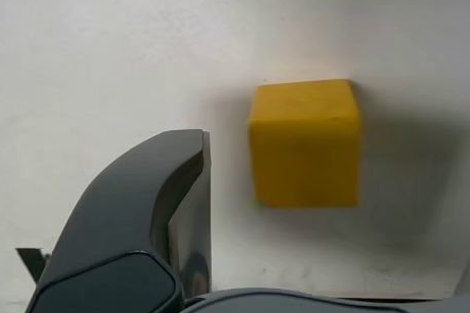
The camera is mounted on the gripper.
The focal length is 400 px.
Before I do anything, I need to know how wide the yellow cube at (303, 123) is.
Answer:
3.8 cm
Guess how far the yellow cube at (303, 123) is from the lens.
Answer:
13.9 cm
